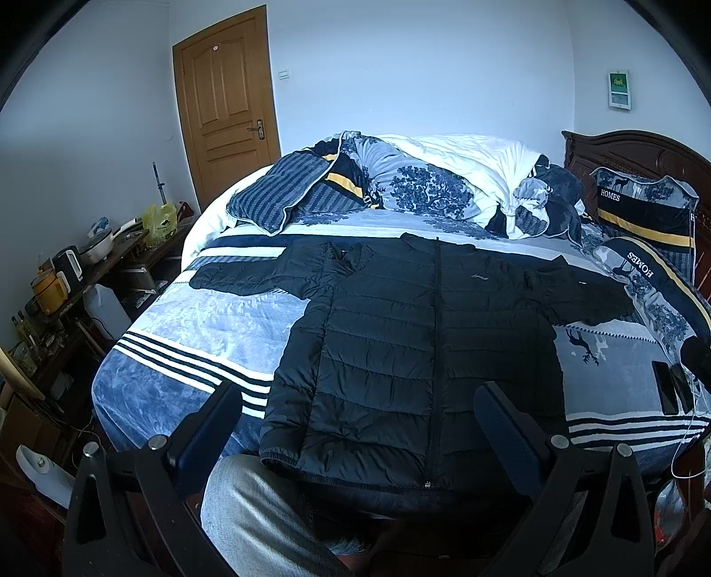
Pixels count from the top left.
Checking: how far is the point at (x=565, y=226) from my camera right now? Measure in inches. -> roughly 31.2 inches
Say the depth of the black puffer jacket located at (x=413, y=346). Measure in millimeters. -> roughly 456 millimeters
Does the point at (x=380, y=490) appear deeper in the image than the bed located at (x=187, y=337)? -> no
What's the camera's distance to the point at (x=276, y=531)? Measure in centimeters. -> roughly 23.9 centimeters
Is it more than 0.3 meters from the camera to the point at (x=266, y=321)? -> yes
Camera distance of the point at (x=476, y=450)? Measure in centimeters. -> roughly 29.6 centimeters
